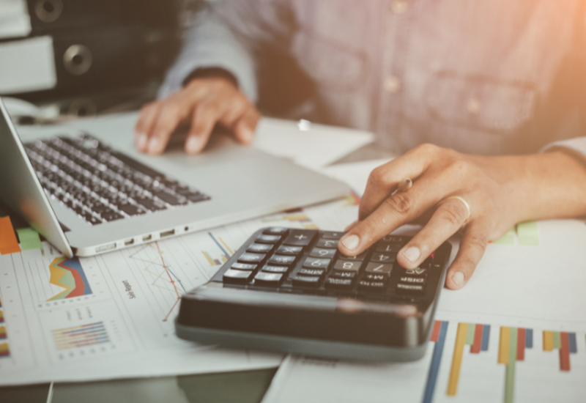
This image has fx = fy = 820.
1. Compute the real length of the calculator keypad. Use m.
It's 0.128m long.
2. What is the direct line distance between the calculator keypad located at (321, 264) and the black calculator located at (318, 297), in m?
Straight line: 0.038m.
3. Pick the farther one: the calculator keypad or the laptop keyboard.
It's the laptop keyboard.
